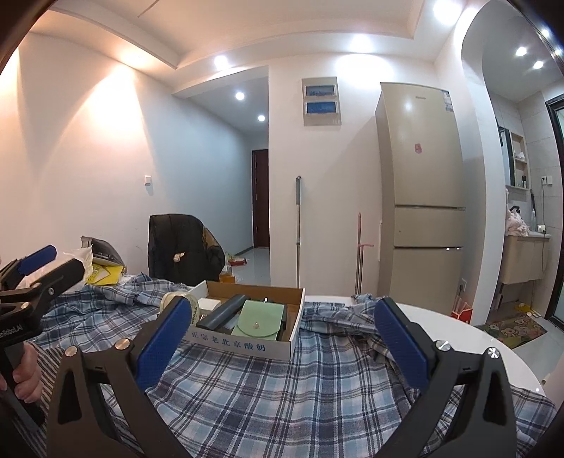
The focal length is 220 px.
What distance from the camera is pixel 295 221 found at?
180.9 centimetres

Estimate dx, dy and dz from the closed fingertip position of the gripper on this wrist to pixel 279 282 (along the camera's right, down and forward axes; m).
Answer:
(-0.017, 0.385, 1.780)

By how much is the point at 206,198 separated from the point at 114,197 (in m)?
1.626

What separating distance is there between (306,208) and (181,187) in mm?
1670

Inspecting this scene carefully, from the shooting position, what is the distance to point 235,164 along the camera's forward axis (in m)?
3.926

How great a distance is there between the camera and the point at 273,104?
173.2 cm

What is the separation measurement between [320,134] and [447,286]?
1524 mm

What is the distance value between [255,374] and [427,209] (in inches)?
50.30

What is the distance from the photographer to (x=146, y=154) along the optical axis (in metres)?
1.840

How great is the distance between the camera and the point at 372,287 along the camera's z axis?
5.495 ft

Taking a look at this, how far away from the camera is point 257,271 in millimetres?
3132

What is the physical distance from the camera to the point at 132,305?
0.414 metres

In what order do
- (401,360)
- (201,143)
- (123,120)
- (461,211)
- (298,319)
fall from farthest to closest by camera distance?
(201,143)
(123,120)
(461,211)
(298,319)
(401,360)

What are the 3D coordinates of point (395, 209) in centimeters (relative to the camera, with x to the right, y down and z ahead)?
(67.3, -15.6, 114.8)

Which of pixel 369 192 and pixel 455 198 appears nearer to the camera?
pixel 455 198

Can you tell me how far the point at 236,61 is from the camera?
5.483 ft

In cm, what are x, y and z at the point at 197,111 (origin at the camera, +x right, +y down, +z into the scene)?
(-120.8, -180.6, 260.5)

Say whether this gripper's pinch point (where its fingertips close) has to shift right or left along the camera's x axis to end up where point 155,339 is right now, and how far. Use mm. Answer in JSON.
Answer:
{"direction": "left", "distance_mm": 52}

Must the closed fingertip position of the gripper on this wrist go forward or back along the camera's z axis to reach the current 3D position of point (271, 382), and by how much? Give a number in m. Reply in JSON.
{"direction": "forward", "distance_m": 0.106}

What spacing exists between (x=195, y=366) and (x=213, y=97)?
312.0 cm

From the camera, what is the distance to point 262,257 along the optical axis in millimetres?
3911

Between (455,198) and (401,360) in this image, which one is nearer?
(401,360)

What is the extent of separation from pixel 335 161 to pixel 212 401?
1.754m

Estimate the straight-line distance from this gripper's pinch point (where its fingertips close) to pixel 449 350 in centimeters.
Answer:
9.8

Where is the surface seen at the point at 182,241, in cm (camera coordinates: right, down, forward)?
(-76.0, 4.6, 154.9)

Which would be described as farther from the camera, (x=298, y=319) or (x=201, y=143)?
(x=201, y=143)

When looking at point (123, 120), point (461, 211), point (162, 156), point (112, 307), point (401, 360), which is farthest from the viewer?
point (162, 156)
